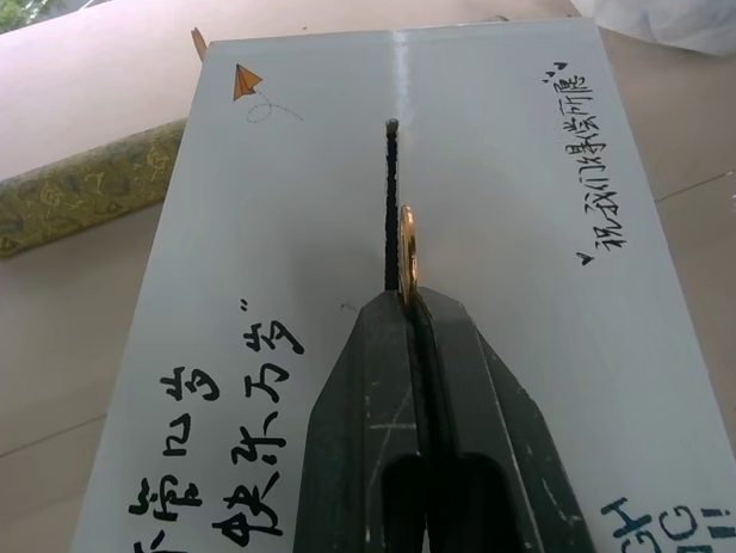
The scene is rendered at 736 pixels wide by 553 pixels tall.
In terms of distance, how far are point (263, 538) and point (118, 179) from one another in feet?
0.81

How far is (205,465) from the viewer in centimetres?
9.1

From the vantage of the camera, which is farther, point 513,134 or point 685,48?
point 685,48

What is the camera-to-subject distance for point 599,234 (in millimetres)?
107

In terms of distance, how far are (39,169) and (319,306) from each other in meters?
0.24

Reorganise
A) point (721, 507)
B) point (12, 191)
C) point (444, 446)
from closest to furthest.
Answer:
1. point (444, 446)
2. point (721, 507)
3. point (12, 191)

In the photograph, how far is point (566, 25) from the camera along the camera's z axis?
13.9 cm

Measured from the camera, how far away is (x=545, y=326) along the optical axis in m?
0.10

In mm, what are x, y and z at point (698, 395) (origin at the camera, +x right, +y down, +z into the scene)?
(63, 23, 90)

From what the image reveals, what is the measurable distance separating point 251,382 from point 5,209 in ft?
0.80

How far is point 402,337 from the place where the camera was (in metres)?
0.08

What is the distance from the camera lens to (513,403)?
0.07 metres

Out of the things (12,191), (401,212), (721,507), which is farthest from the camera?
(12,191)

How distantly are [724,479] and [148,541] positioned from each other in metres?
0.10

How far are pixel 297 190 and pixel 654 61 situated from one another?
28.8 centimetres

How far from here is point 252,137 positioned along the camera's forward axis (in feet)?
0.43

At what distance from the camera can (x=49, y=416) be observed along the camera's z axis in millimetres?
221

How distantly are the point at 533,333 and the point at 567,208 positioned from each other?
1.31 inches

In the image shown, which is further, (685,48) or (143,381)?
(685,48)

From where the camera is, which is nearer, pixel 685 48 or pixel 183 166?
pixel 183 166

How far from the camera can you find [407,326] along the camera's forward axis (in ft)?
0.28

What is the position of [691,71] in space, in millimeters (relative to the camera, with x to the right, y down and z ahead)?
(198, -126, 290)

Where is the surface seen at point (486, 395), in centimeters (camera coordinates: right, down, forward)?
(1.6, 1.7, 6.6)
